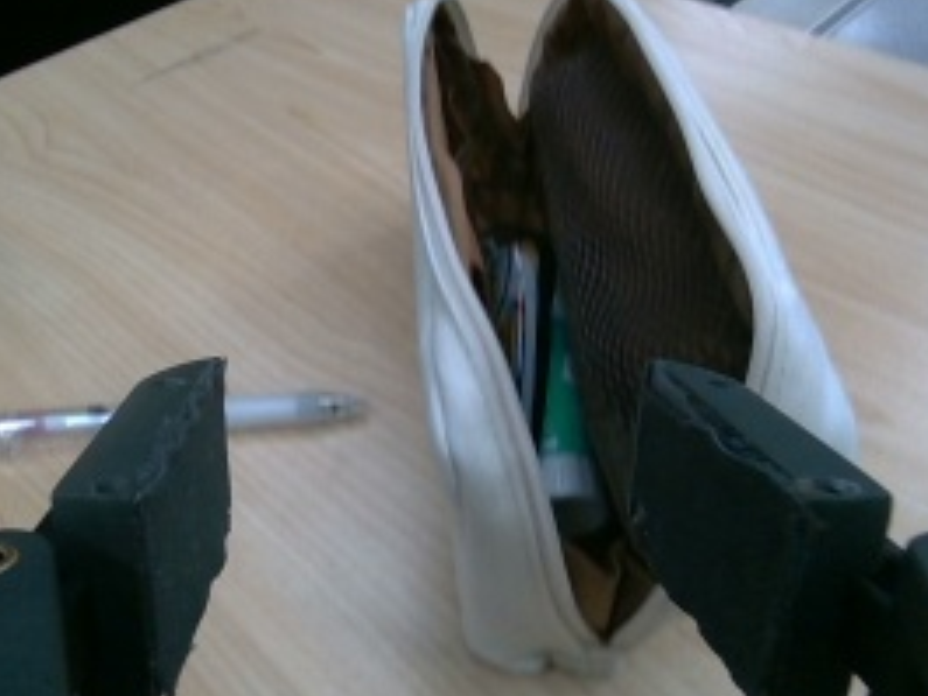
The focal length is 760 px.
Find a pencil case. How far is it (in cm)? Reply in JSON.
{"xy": [586, 187], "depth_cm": 22.8}
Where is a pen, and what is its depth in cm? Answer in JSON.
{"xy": [302, 410], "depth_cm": 26.1}
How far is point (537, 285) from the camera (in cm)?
24.0
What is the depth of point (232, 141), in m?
0.388
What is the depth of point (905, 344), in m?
0.274
